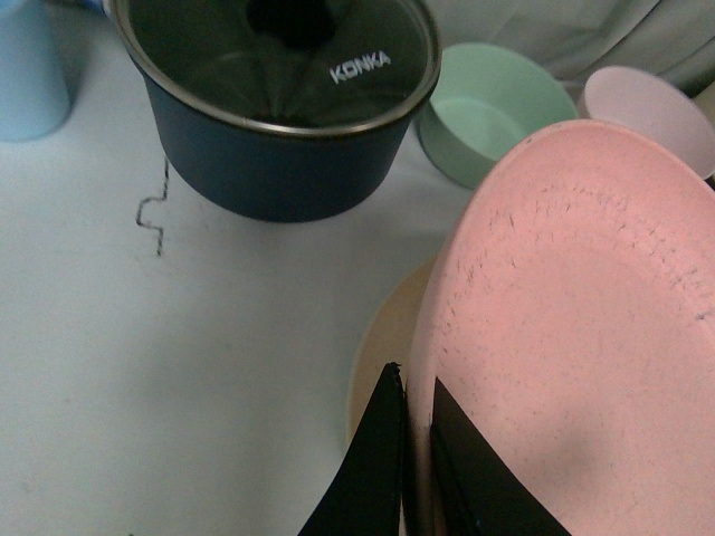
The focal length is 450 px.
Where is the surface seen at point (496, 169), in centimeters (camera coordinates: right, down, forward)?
(4.1, -3.1, 13.2)

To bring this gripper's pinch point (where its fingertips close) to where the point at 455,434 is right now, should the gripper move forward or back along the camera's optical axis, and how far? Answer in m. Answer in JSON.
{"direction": "back", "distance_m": 0.026}

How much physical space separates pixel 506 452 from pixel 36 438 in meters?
0.205

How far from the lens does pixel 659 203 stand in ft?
0.586

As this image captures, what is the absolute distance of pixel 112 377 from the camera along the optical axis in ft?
0.719

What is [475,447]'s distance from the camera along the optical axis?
2.89 inches

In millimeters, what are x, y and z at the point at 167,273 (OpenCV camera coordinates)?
(-107, -1, 250)

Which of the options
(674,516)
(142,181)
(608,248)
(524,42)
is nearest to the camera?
(674,516)

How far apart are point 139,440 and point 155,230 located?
0.385ft

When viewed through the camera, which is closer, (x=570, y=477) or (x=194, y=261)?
(x=570, y=477)

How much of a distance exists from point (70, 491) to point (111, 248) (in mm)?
124

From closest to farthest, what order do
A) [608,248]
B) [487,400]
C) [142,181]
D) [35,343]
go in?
[487,400] < [608,248] < [35,343] < [142,181]

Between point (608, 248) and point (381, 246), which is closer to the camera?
point (608, 248)

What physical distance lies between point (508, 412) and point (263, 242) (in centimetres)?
18.7

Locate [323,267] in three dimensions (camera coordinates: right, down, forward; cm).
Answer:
(-2.1, -0.4, 27.4)

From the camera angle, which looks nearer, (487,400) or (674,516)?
(487,400)

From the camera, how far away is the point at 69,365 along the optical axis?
21.7cm

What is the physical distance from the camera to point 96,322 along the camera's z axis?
0.229m

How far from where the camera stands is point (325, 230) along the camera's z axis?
28.7cm

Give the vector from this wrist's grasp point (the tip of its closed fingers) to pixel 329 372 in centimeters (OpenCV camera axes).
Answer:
(-2.4, 3.2, 14.2)

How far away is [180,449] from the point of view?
211 mm

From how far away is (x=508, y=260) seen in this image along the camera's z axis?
0.474 feet

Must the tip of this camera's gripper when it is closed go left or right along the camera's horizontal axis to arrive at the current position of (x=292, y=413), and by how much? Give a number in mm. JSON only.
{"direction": "left", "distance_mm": 42}

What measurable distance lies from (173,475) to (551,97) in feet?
1.154

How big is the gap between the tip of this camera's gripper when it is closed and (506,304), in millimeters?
54

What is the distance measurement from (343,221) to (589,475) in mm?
201

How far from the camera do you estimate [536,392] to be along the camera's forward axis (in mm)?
134
